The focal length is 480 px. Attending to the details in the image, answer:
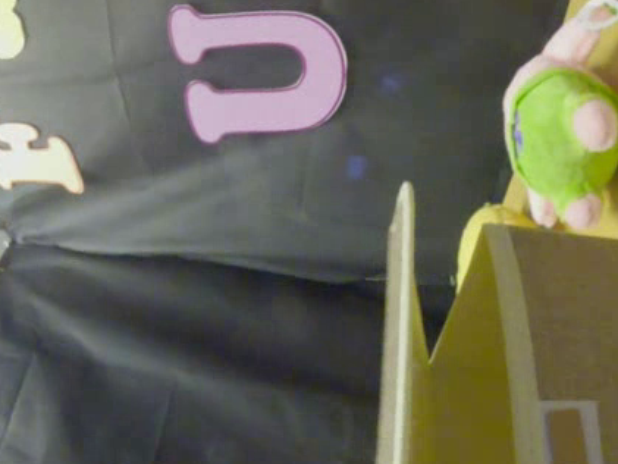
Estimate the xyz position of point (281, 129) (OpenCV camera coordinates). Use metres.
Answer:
(-0.057, -0.224, 0.903)

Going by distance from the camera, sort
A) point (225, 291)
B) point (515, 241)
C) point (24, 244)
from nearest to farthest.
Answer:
1. point (515, 241)
2. point (225, 291)
3. point (24, 244)

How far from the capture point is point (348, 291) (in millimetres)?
1050

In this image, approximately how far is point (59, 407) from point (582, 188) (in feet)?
3.565

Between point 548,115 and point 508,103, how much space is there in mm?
57

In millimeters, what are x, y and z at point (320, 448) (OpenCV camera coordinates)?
(12, 447, 791)

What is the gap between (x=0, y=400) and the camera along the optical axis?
945 mm

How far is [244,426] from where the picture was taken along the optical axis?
2.764 ft

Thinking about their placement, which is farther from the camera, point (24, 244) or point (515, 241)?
point (24, 244)

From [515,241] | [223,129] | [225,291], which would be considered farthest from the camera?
[225,291]

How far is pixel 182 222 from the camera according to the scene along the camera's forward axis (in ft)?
3.726

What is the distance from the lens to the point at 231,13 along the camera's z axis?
74.8 cm

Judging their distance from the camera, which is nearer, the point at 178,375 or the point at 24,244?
the point at 178,375

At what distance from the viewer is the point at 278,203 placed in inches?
40.40

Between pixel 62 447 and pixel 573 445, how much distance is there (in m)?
1.036

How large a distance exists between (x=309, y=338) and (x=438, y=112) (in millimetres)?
569

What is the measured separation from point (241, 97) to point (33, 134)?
58.8cm

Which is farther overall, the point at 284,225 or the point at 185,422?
the point at 284,225

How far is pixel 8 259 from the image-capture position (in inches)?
51.82

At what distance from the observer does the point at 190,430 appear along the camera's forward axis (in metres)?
0.848

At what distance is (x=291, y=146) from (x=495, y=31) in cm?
44.5

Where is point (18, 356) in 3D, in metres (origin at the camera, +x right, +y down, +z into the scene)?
(-0.760, 0.321, 1.038)

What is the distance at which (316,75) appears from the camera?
80.7 cm
